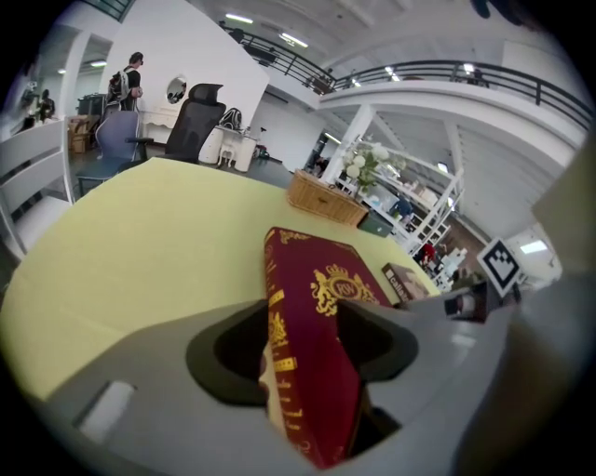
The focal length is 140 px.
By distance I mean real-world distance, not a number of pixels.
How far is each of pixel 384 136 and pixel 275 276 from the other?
15.033 feet

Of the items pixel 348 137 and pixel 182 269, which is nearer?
pixel 182 269

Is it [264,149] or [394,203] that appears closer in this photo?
[394,203]

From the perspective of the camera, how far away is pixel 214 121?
739 mm

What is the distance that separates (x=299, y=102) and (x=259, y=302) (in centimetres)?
591.2

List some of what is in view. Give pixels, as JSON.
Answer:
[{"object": "black office chair", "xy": [196, 115]}, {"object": "railed mezzanine", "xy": [448, 74]}]

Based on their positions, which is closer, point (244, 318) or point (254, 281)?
point (244, 318)

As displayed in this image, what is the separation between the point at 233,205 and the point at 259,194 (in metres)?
0.119

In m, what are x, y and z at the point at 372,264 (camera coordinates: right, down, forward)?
(0.211, 0.095, 0.371)

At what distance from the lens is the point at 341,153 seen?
2569mm

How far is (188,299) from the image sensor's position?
114 millimetres

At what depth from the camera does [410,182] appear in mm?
1512

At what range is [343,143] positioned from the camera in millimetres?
2527

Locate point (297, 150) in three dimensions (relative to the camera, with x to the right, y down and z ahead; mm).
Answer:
(-82, -3206, 5044)

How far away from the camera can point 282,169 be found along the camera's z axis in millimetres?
4531

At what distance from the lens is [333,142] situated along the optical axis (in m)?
5.064

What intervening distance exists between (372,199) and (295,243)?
7.503 ft

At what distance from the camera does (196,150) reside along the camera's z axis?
78.4cm
